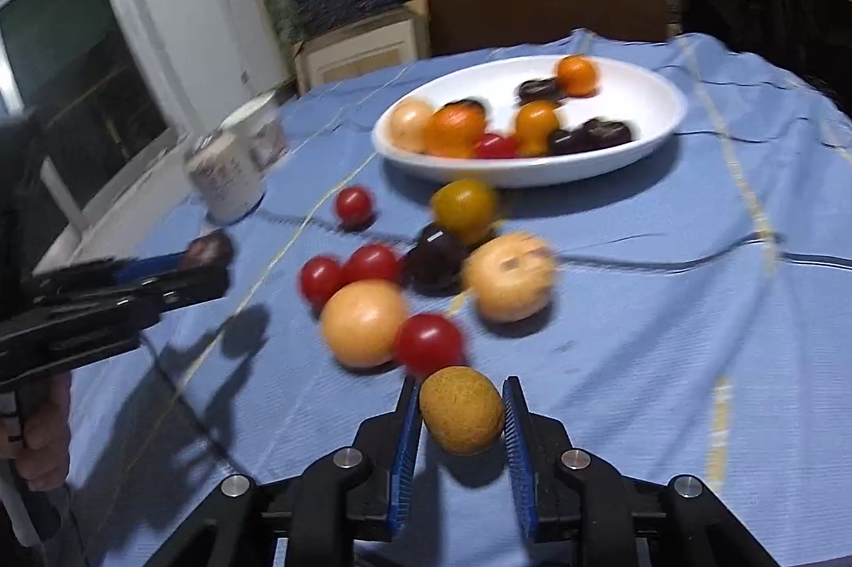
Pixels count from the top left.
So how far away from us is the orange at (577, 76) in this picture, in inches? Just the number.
11.7
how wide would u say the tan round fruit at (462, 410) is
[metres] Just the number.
0.024
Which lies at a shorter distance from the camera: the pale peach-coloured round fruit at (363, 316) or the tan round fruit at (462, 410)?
tan round fruit
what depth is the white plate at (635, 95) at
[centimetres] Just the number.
28.4
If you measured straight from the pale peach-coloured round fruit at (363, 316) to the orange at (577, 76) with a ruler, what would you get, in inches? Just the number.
11.6
